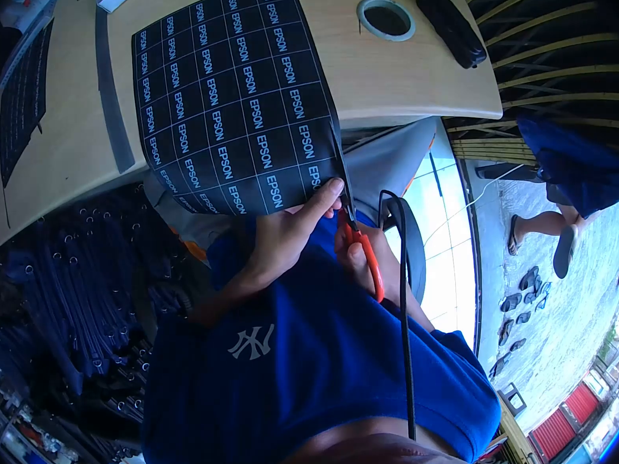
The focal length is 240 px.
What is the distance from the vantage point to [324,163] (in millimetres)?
221

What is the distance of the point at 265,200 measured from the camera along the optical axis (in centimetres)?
23.0

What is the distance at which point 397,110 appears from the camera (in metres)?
0.219

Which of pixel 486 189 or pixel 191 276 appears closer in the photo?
pixel 191 276

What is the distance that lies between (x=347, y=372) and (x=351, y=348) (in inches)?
1.15

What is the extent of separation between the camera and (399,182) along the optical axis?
1.606 ft

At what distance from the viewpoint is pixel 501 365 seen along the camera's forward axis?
1.450m

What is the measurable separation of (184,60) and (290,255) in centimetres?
24.7

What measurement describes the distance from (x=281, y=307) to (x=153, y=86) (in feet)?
0.956

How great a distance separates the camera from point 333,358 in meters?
0.193

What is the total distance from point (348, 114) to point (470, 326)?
63.67 inches

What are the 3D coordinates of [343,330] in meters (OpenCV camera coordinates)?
(0.035, 0.100, 0.231)

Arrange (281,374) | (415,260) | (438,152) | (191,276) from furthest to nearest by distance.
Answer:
(438,152), (191,276), (415,260), (281,374)

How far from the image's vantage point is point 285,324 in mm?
227

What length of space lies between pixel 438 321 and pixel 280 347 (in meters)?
1.357

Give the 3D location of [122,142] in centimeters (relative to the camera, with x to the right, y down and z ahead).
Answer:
(-22.0, -10.8, 21.0)

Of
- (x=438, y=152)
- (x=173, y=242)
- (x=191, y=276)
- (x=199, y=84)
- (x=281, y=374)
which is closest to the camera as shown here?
(x=281, y=374)

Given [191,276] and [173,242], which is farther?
[173,242]

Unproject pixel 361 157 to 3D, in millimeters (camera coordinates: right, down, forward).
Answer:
(106, -151, 469)

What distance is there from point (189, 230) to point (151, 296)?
350 mm

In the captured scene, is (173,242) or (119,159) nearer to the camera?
(119,159)

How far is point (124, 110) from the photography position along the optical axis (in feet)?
0.653

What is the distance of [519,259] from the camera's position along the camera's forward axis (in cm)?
117.6
